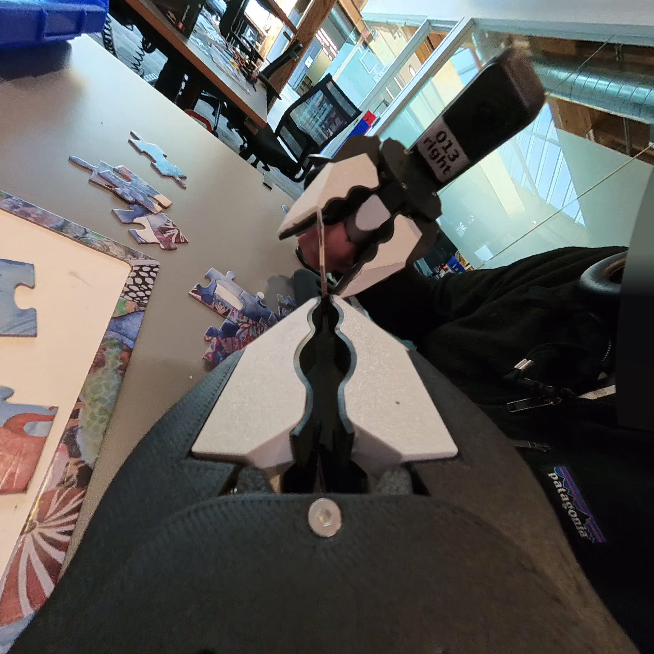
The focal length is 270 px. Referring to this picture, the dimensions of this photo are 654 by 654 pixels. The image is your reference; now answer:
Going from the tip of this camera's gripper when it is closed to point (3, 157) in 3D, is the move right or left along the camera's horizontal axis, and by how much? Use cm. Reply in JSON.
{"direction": "left", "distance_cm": 20.7}

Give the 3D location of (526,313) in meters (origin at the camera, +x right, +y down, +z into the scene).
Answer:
(0.217, -0.015, 0.297)

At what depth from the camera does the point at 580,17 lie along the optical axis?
194.1 cm

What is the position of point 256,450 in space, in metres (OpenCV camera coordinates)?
(-0.017, 0.029, 0.064)

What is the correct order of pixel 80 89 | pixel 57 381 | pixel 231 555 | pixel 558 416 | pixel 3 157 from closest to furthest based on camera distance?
1. pixel 231 555
2. pixel 57 381
3. pixel 3 157
4. pixel 558 416
5. pixel 80 89

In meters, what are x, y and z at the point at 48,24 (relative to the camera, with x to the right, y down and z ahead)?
(-0.234, -0.254, 0.230)

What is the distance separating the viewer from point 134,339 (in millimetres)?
166

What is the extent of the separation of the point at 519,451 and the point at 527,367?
0.250 ft

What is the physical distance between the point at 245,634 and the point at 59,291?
19.0 cm

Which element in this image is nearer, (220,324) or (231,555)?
(231,555)

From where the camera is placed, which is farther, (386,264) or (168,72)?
(168,72)

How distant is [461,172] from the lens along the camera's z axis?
0.705 feet

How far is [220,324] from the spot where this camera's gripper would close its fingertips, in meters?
0.11

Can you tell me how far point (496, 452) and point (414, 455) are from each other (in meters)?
0.02

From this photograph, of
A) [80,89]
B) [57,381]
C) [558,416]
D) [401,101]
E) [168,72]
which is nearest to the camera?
[57,381]

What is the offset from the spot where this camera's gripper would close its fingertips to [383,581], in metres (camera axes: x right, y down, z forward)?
(0.008, 0.054, -0.110)

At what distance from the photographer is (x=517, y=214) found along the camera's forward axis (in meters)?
2.31

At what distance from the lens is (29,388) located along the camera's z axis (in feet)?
0.40

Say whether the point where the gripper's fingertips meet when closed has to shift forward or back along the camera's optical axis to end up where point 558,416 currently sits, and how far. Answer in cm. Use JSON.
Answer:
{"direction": "forward", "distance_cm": 8.0}

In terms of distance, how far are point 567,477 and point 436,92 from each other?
184.20 inches

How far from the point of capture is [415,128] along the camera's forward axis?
12.167 feet

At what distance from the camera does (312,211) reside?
0.15 meters

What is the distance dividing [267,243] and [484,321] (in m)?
0.29

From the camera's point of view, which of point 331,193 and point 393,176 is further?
point 393,176

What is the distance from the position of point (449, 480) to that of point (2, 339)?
0.19 metres

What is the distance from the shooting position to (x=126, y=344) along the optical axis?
0.16 meters

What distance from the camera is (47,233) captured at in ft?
0.55
